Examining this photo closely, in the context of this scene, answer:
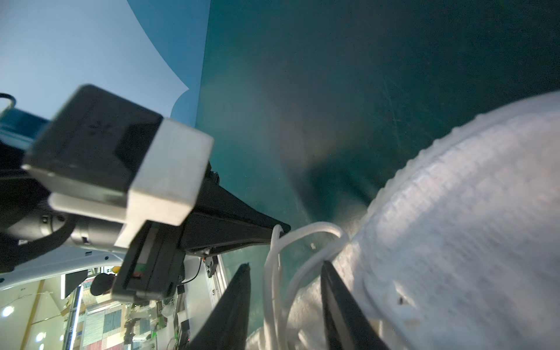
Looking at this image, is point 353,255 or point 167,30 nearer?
point 353,255

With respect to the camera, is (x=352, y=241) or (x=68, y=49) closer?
(x=352, y=241)

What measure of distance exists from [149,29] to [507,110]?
0.61 metres

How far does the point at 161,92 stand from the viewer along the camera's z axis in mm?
557

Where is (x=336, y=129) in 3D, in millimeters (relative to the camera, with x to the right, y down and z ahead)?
(40, -22, 145)

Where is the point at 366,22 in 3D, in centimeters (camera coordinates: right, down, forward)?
(5.3, -8.2, 12.5)

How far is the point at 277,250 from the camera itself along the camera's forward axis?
12.8cm

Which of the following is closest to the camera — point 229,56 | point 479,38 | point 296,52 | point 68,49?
point 479,38

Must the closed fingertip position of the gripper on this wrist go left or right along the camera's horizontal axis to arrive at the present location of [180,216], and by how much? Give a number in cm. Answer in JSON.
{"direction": "left", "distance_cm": 4.6}

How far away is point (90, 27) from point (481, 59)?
641 millimetres

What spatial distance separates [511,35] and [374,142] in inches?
2.59

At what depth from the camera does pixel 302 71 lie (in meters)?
0.18

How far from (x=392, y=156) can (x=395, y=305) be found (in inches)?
2.73

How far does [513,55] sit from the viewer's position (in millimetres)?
76

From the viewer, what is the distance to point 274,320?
11.1 centimetres

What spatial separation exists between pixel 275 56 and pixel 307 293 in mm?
211

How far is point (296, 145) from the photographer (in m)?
0.19

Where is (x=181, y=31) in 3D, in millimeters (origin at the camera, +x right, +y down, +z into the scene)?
(-245, -291, 473)

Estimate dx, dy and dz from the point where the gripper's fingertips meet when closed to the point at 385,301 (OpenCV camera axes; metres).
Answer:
(0.050, 0.013, 0.000)

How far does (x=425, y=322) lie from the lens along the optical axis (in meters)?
0.08

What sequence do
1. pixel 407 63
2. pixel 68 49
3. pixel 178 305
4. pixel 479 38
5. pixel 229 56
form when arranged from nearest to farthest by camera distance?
pixel 479 38 → pixel 407 63 → pixel 229 56 → pixel 68 49 → pixel 178 305

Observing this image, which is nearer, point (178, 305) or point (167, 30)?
point (167, 30)

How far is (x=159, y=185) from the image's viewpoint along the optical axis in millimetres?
84

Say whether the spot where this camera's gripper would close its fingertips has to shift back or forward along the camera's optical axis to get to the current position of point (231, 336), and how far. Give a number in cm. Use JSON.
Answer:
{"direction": "back", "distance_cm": 2.5}

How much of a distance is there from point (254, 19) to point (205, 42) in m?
0.31

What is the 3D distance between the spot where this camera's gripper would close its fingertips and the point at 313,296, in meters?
0.06

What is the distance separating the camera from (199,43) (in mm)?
498
